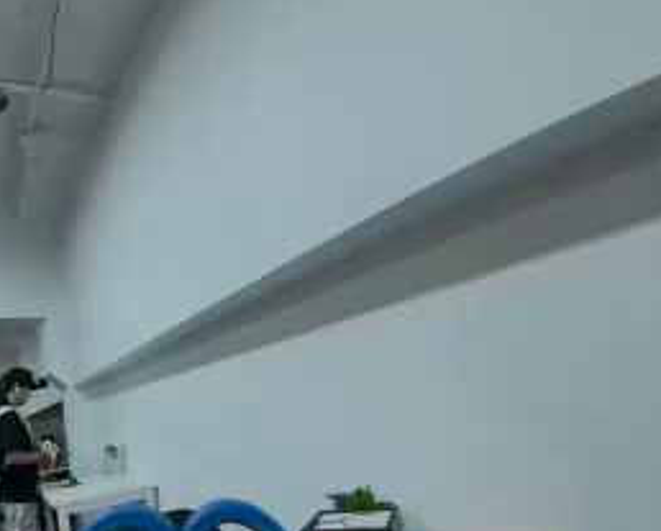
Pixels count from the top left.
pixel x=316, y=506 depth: 108.1 cm.
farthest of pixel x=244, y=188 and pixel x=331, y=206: Pixel x=244, y=188.
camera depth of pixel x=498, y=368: 84.5 cm.
